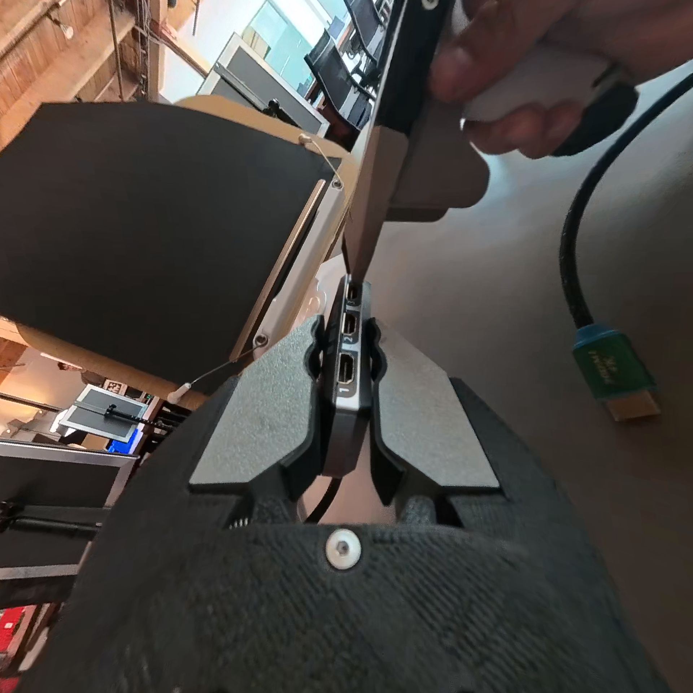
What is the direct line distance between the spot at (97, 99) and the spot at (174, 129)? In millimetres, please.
7108

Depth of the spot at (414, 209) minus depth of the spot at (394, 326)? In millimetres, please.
-100

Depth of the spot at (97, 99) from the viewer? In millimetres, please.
4824

